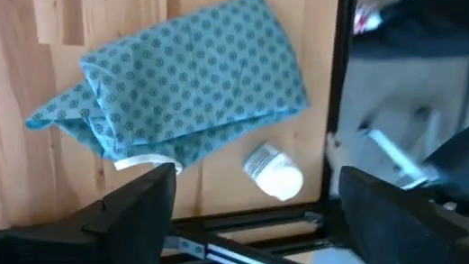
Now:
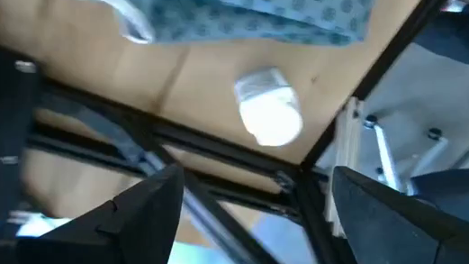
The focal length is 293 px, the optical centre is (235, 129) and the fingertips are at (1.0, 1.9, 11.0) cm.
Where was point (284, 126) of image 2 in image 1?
[291, 181]
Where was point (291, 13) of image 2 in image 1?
[258, 112]
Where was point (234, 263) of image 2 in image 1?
out of view
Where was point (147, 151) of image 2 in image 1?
[206, 245]
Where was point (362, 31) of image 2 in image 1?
[305, 100]
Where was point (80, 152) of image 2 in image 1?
out of view
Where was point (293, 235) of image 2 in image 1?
[345, 258]
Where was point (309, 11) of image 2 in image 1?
[268, 106]
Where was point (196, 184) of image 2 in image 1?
[258, 252]
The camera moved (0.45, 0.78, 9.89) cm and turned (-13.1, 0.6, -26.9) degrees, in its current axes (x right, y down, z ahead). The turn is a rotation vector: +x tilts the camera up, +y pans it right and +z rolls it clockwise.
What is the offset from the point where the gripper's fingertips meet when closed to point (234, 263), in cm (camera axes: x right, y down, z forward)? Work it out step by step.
Match in image 1: out of view, so can't triangulate
Depth ≈ 22.8 cm
Right of the camera = (x − centre x) × depth ÷ focal length = (234 − 235) × 22.8 ÷ 293 = -0.1 cm
Down from the camera = (y − centre y) × depth ÷ focal length = (263 − 129) × 22.8 ÷ 293 = 10.4 cm
Offset = (right, down, depth) − fingertips = (-0.1, 10.4, 22.8) − (1.0, 1.9, 11.0) = (-1.1, 8.5, 11.8) cm
Would closing now pinch that exact spot? no
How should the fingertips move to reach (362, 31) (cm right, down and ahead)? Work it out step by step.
Match in image 1: (305, 100)
Lens distortion: small
Without the rotation = (305, 100) rotated by (13.1, -0.6, 26.9) degrees = (326, 69)
Shift in y = 69 − 31 = 38 px
Pixels from centre = 69 − 129 = -60 px
Depth = (focal length × move down − pixels from centre × move ahead) ÷ shift = (293 × 0.78 − (-60) × 9.89) ÷ 38 = (228.54 − (-593.4)) ÷ 38 = 821.94 ÷ 38 = 21.6 cm
Right of the camera = (x − centre x) × depth ÷ focal length = (362 − 235) × 21.6 ÷ 293 = 9.4 cm
Down from the camera = (y − centre y) × depth ÷ focal length = (31 − 129) × 21.6 ÷ 293 = -7.2 cm
Offset = (right, down, depth) − fingertips = (9.4, -7.2, 21.6) − (1.0, 1.9, 11.0) = (8.4, -9.1, 10.6) cm
Would closing now pinch that exact spot? no
